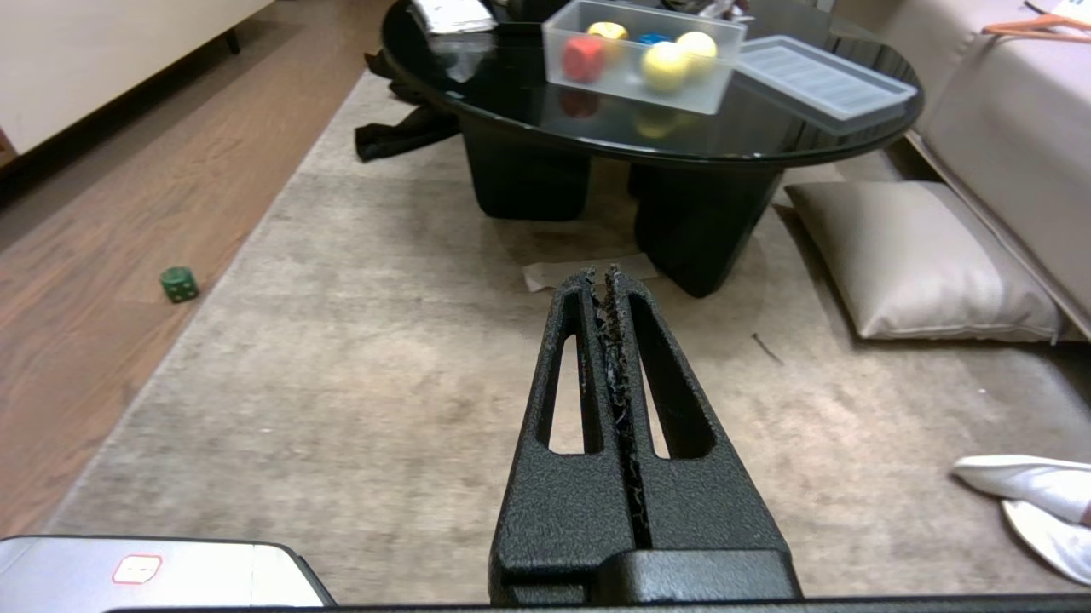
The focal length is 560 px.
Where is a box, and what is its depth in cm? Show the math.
Position in the image: (695, 96)
Opposite edges: (542, 33), (732, 71)
Size in pixels = sqrt((732 - 542)^2 + (71 - 33)^2) = 194 px
Actual size: about 25.0 cm
Depth = focal length * actual size / size in pixels = 560 * 25.0 / 194 = 72.2 cm
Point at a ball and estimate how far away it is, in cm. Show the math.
Position in the image: (665, 62)
Opposite edges: (641, 63), (687, 70)
Size in pixels = sqrt((687 - 641)^2 + (70 - 63)^2) = 47 px
Actual size: about 6.0 cm
Depth = focal length * actual size / size in pixels = 560 * 6.0 / 47 = 71.5 cm
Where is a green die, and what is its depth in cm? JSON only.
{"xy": [180, 283], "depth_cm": 99.1}
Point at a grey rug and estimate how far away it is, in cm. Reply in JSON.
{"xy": [312, 437], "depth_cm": 81.7}
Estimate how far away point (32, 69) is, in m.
1.14
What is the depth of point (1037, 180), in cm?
102.0
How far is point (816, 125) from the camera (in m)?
0.74
